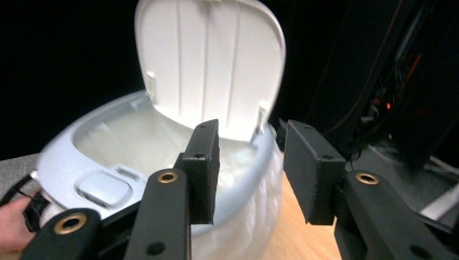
(1) Counting pixel columns from the left edge, does the raised lid at pixel <211, 60> sit in a lower-numbered column than the grey latch button at pixel <103, 189>?
Solution: no
(2) From the camera's view, does putting your hand on the left side of the raised lid at pixel <211, 60> and pushing move the raised lid at pixel <211, 60> toward the grey latch button at pixel <103, 189>?
Solution: no
(3) If you slide a sheet of paper down over the printed photo from its top edge, which of the raised lid at pixel <211, 60> or the grey latch button at pixel <103, 189> gets hidden first?
Solution: the raised lid
